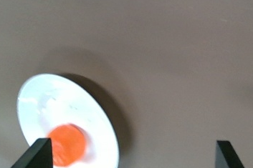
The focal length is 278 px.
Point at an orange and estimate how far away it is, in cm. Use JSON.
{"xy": [67, 143], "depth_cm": 48.2}
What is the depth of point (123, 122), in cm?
46.9
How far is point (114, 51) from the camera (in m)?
0.433
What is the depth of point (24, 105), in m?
0.525
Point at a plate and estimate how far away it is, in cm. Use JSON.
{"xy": [41, 100], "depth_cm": 52.5}
